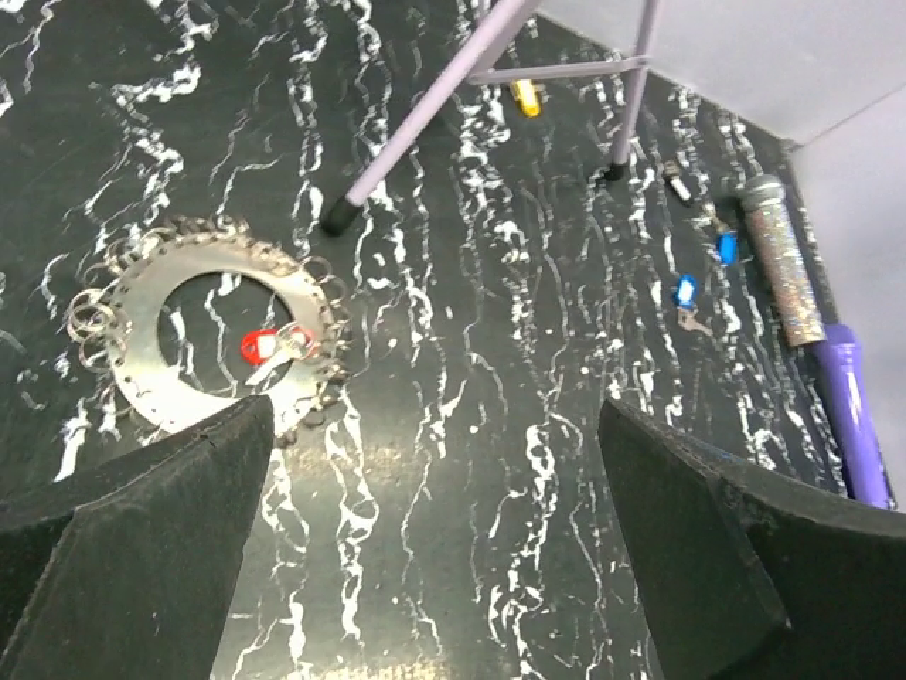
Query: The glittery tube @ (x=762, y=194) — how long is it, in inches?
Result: 8.8 inches.
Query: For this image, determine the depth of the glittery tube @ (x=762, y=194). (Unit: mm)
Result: 709 millimetres.
